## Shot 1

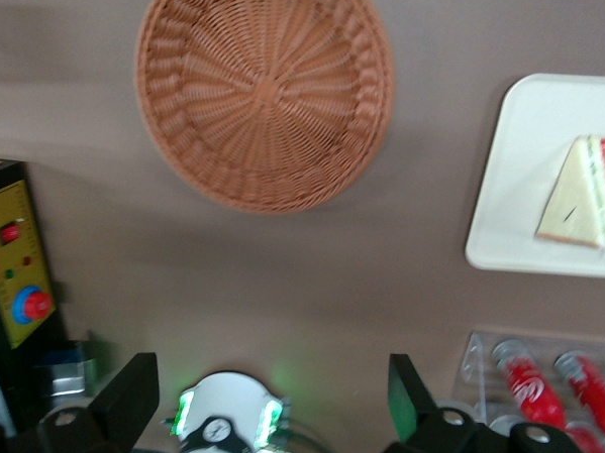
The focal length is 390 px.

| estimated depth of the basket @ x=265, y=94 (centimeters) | 48.5 |
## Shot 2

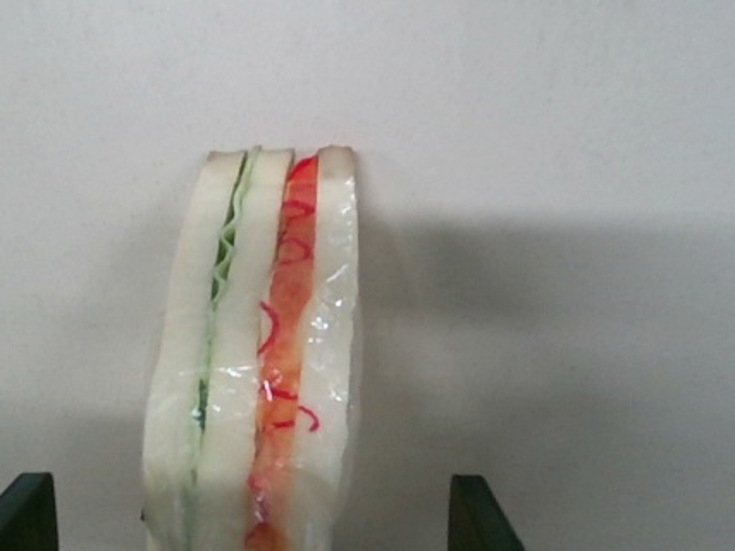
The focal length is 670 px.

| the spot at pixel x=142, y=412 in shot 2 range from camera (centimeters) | 22.7 |
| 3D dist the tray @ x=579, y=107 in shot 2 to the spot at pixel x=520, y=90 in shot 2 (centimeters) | 1.8 |
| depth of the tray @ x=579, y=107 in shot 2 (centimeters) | 20.6 |
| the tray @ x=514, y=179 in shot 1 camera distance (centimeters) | 51.9 |
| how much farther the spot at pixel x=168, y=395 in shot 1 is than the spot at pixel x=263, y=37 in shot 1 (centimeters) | 29.2 |
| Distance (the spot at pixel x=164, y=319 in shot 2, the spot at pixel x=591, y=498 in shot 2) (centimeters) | 16.4 |
